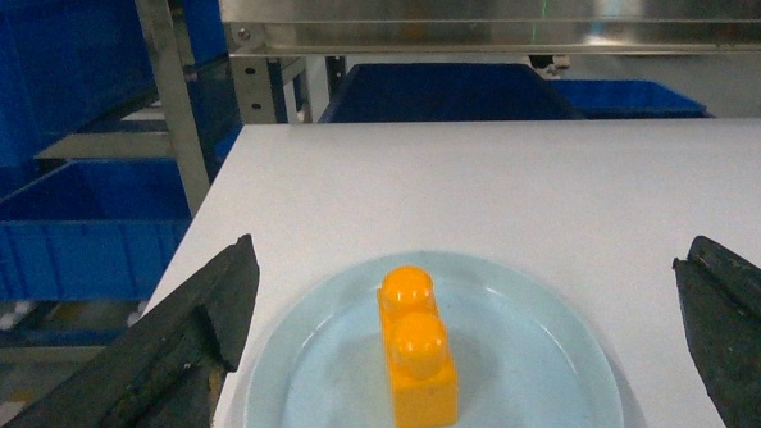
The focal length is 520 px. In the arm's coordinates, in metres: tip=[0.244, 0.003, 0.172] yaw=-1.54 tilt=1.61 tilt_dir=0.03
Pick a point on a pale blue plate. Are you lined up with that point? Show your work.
Pale blue plate: pixel (536, 382)
Spot straight below the gripper: below the picture
Error right in the picture ≈ 0.051 m
Error up in the picture ≈ 0.104 m
Picture right, in the arm's axes = (cos(yaw), sin(yaw)) = (cos(-1.54), sin(-1.54)) = (0.031, -1.000)
Picture up, in the arm's axes = (-sin(yaw), cos(yaw)) = (1.000, 0.031)
Move = error right × picture right + error up × picture up = 0.051 × (0.031, -1.000) + 0.104 × (1.000, 0.031) = (0.106, -0.048) m
Target = tip + move = (0.244, 0.003) + (0.106, -0.048) = (0.350, -0.045) m
Length of the move = √(0.106² + (-0.048)²) = 0.116 m
Lined up (within 0.02 m)? 0.116 ≥ 0.02, so no
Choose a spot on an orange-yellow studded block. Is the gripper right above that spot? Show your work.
Orange-yellow studded block: pixel (423, 379)
Spot straight below the gripper: below the picture
Error right in the picture ≈ -0.009 m
Error up in the picture ≈ 0.079 m
Picture right, in the arm's axes = (cos(yaw), sin(yaw)) = (cos(-1.54), sin(-1.54)) = (0.031, -1.000)
Picture up, in the arm's axes = (-sin(yaw), cos(yaw)) = (1.000, 0.031)
Move = error right × picture right + error up × picture up = -0.009 × (0.031, -1.000) + 0.079 × (1.000, 0.031) = (0.079, 0.011) m
Target = tip + move = (0.244, 0.003) + (0.079, 0.011) = (0.323, 0.014) m
Length of the move = √(0.079² + 0.011²) = 0.080 m
Lined up (within 0.02 m)? 0.080 ≥ 0.02, so no
